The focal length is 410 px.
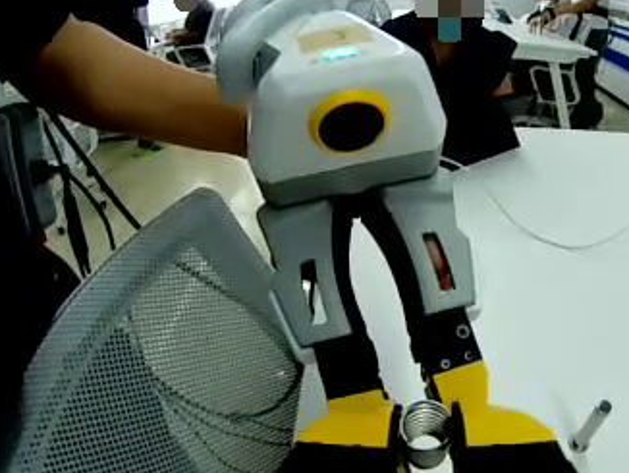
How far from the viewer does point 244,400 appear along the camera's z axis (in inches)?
12.77

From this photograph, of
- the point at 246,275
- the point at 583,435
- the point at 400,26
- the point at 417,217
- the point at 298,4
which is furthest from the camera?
the point at 400,26

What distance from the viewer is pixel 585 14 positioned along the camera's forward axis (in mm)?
1874

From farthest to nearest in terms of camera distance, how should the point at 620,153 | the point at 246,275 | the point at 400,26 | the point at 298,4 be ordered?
the point at 400,26, the point at 620,153, the point at 246,275, the point at 298,4

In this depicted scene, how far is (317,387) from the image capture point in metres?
0.329

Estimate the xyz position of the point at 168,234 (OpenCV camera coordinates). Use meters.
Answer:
(-0.113, 0.000, 0.299)

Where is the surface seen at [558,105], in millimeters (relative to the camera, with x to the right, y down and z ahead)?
(1331, -742, 1885)

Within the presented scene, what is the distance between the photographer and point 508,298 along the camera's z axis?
1.226ft

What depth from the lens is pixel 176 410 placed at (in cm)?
27.3

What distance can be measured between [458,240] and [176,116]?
215 millimetres

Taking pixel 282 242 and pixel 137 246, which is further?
pixel 137 246

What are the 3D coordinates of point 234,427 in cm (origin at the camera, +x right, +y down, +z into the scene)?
(-7.4, 15.5, 30.7)

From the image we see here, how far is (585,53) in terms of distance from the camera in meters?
1.680

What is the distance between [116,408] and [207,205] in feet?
0.571

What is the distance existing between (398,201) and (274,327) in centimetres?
24.3

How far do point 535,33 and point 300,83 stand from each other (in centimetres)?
280.6

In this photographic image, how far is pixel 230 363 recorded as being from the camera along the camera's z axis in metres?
0.327

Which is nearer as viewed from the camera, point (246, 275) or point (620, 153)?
point (246, 275)

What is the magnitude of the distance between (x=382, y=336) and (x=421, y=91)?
0.279 m

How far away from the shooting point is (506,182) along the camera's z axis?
0.566m

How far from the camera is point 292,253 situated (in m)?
0.165

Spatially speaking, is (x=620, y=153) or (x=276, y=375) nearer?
(x=276, y=375)
